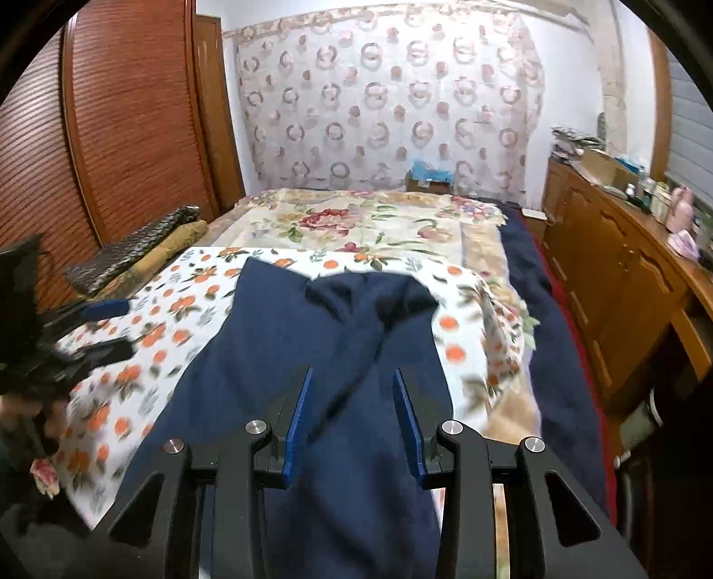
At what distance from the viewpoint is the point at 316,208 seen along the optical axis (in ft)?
4.07

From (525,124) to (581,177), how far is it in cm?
55.7

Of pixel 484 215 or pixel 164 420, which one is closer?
pixel 164 420

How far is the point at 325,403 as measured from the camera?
176 mm

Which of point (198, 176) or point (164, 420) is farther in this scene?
point (198, 176)

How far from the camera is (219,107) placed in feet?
5.07

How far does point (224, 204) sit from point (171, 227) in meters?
1.07

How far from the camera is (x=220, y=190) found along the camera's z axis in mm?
1304

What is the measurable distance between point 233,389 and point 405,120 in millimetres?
1937

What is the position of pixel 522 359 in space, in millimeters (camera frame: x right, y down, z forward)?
(343, 141, 498)

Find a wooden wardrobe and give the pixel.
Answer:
[106, 130]

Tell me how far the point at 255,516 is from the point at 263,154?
7.709 ft

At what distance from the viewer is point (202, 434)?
15.8cm

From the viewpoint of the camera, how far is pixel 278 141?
1.90 m

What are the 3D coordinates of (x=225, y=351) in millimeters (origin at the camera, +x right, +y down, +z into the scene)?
(-113, 52, 221)

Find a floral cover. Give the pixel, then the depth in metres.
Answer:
(356, 226), 1.050 metres

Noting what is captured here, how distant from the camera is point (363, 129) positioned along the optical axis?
68.47 inches

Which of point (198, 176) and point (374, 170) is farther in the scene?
point (374, 170)

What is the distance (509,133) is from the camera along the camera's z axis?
145.4 cm

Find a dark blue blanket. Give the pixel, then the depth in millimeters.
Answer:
(556, 357), 481 millimeters
